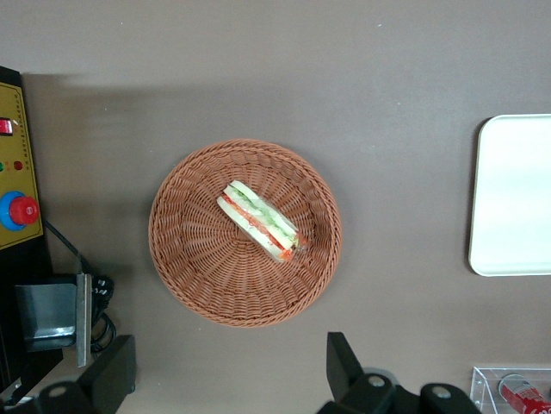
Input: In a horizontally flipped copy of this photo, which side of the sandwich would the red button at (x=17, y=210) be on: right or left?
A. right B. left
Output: A.
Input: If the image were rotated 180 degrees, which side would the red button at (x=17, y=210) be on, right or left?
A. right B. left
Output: A.
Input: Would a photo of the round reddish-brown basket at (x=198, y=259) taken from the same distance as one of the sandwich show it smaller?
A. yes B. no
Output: B.
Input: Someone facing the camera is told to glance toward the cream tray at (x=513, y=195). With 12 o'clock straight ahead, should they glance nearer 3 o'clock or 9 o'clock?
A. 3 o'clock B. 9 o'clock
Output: B.
